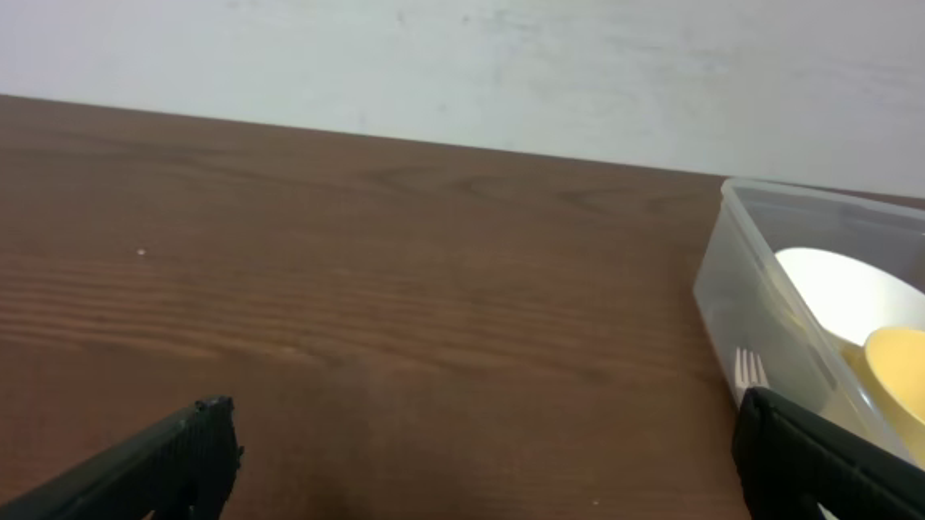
Do you know how far the fingertips are from the container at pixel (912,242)? Report lengths in metres. Reply in plain English.
The distance from the fingertips to the container is 0.449 m.
The yellow cup: how far in front of the fingers, along the direction the hand points? Report lengths in metres. Reply in plain English.
Along where the gripper points, the separation between its tips and the yellow cup is 0.137 m.
Would a move to the left bring the gripper in line with the yellow cup?
No.
